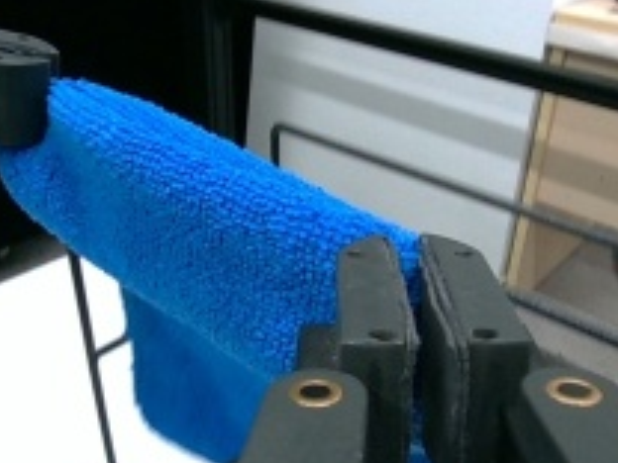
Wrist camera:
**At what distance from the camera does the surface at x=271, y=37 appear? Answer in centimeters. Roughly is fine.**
Approx. 183 centimeters.

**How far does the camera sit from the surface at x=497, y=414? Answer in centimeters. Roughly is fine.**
Approx. 7 centimeters.

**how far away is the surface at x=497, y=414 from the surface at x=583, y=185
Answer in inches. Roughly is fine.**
Approx. 57 inches.

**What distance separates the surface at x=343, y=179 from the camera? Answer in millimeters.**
Approx. 1826 millimeters.

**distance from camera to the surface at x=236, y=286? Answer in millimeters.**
Approx. 137 millimeters.

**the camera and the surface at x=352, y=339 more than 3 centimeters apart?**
Yep.

